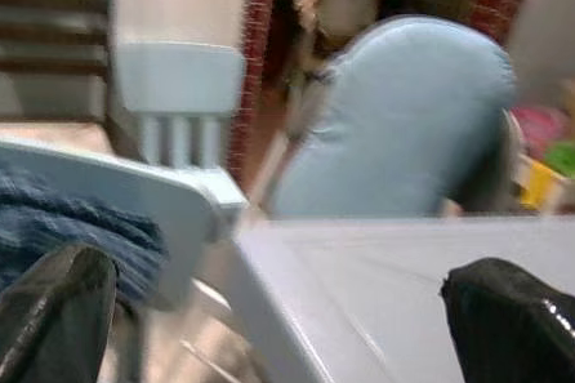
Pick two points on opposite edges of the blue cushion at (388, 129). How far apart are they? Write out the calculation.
True size ≈ 27.4 cm
Edge pixels: (327, 101), (473, 169)
Apparent size = √((473 − 327)² + (169 − 101)²) = 161 px
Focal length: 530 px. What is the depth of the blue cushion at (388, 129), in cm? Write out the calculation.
Depth = focal length × true size / apparent size = 530 × 27.4 / 161 = 90.2 cm
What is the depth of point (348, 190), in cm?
88.4
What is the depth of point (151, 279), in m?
0.472
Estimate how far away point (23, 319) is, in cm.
7.0
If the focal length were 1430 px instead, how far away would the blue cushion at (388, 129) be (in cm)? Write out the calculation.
Depth = focal length × true size / apparent size = 1430 × 27.4 / 161 = 243.4 cm
